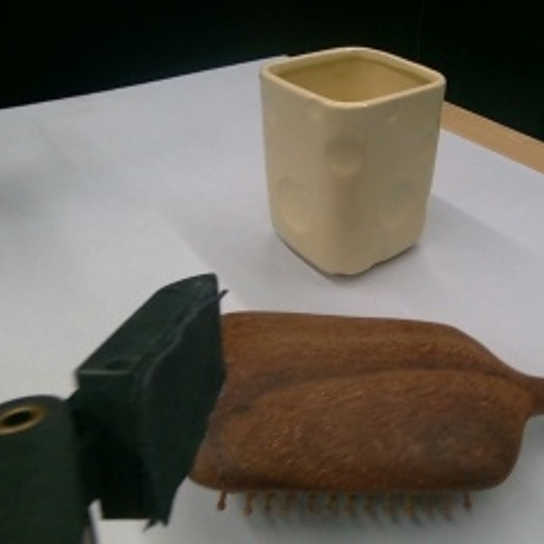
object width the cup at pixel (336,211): 96 millimetres
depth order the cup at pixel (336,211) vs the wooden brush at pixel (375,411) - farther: the cup
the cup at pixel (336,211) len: 136 millimetres
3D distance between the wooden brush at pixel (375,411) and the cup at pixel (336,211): 120 millimetres
